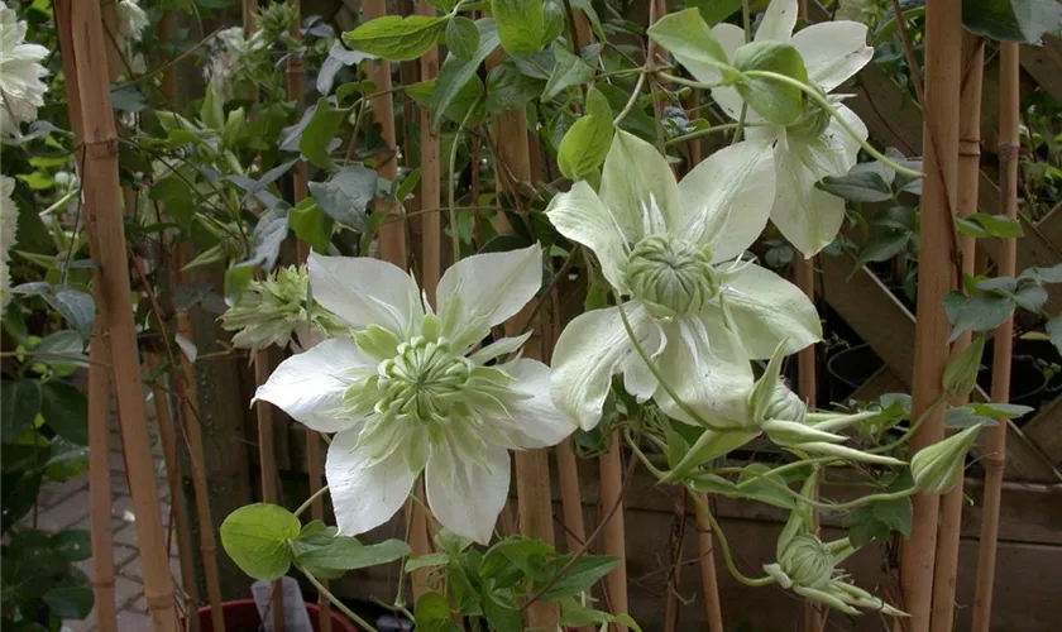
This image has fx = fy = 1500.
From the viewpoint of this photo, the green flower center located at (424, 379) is 47 cm away.
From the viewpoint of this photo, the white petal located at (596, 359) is 44 cm away.
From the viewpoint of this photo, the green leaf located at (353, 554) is 56 cm away.
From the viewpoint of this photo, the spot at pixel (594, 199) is 44 cm away.
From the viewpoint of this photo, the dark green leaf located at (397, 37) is 50 cm away.
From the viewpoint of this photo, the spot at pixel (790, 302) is 46 cm away.
